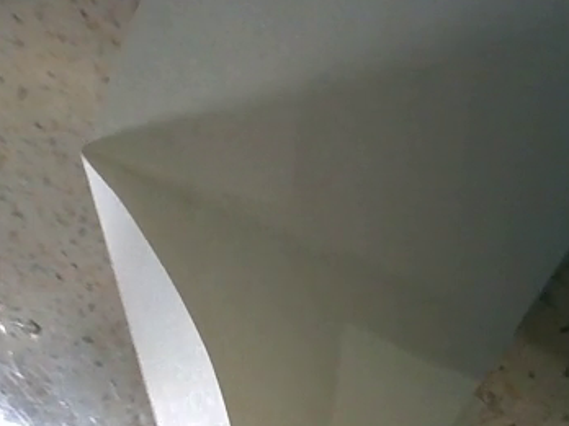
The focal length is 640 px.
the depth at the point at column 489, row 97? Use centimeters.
11.7
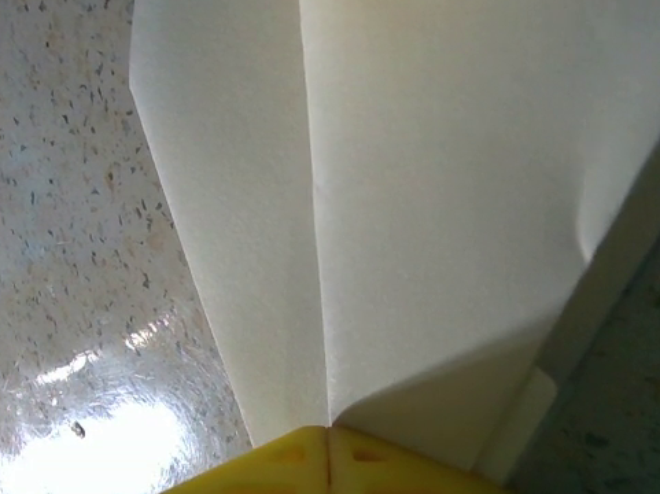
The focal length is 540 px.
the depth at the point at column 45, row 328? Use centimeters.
16.9
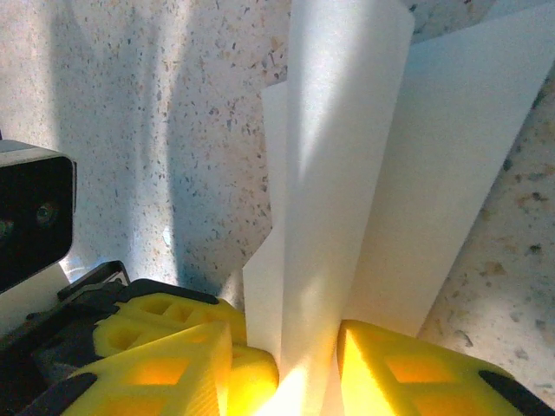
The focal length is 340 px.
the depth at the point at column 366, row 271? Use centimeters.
9.7
